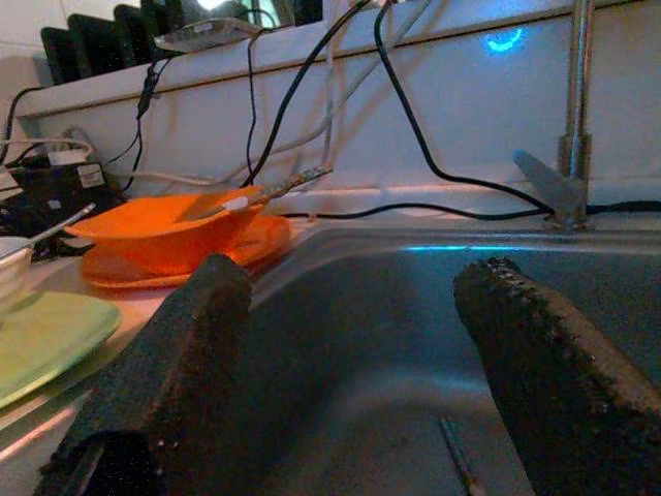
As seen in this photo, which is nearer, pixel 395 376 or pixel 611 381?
pixel 611 381

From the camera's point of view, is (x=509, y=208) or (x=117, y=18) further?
(x=117, y=18)

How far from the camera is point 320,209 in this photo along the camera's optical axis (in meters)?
0.552

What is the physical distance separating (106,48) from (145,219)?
439mm

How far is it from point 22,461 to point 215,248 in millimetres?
228

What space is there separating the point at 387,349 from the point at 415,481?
0.408ft

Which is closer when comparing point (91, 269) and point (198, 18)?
point (91, 269)

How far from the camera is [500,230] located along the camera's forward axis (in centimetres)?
40.7

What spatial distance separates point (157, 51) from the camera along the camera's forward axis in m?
0.573

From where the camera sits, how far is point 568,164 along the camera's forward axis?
0.380 metres

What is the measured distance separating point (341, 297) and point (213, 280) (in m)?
0.332

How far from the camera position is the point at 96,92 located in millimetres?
666

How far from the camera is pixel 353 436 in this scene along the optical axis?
0.398 metres

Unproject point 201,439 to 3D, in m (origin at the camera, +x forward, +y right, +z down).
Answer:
(0.065, -0.020, 0.032)

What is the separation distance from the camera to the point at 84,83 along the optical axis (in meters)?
0.672

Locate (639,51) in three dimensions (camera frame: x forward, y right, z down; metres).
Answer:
(0.365, 0.276, -0.169)

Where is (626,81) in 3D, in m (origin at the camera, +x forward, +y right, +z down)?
(0.377, 0.273, -0.147)

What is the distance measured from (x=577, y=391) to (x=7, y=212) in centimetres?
79.5

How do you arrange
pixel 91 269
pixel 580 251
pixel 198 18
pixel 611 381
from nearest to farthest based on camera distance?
pixel 611 381 < pixel 580 251 < pixel 91 269 < pixel 198 18

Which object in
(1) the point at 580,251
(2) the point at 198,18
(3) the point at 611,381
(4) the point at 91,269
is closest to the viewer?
(3) the point at 611,381

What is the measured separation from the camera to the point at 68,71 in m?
0.751

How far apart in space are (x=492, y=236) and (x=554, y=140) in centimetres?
11.7

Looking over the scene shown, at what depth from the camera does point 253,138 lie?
1.808 feet
